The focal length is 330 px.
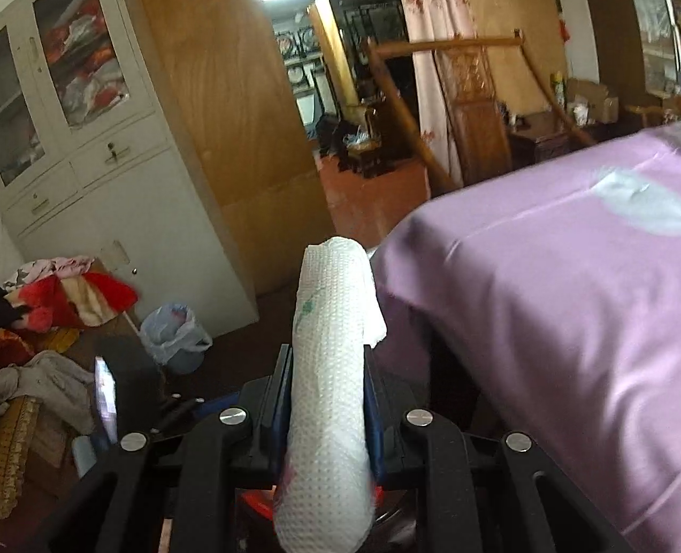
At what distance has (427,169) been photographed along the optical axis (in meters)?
0.659

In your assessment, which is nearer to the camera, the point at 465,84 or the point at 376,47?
the point at 376,47

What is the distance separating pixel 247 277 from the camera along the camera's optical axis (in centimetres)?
161.9

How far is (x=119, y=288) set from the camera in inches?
37.12

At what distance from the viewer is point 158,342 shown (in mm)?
1222

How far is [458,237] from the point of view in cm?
27.2

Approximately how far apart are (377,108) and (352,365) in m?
3.322

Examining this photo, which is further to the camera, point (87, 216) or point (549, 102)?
point (87, 216)

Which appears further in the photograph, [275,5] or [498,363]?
[275,5]

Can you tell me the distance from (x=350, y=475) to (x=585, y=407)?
0.539 feet

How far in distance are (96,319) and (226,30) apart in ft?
4.253

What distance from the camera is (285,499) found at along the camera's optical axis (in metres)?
0.066

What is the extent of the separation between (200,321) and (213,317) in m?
0.063

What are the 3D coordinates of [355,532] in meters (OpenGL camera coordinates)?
(0.004, -0.061, -0.061)

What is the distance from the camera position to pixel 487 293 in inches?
9.08

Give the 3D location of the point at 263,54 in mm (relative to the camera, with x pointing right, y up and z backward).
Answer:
(-341, 1016, -1224)

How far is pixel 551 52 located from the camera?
1606 millimetres
